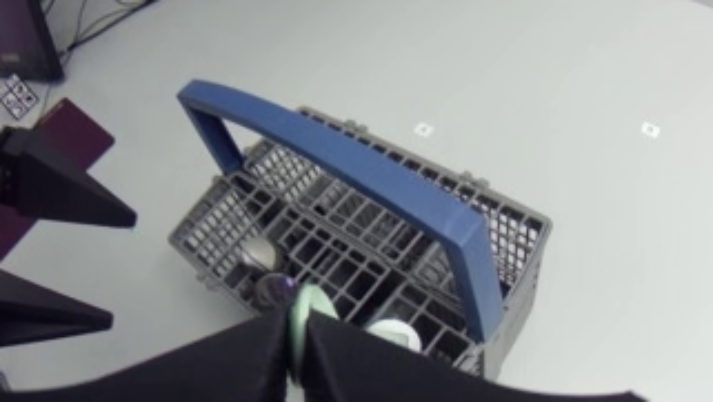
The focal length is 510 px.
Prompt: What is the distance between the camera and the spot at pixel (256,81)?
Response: 639 millimeters.

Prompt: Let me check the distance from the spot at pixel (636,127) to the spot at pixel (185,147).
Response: I'd say 511 millimeters.

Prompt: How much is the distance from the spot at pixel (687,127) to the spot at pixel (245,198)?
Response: Around 424 millimeters.

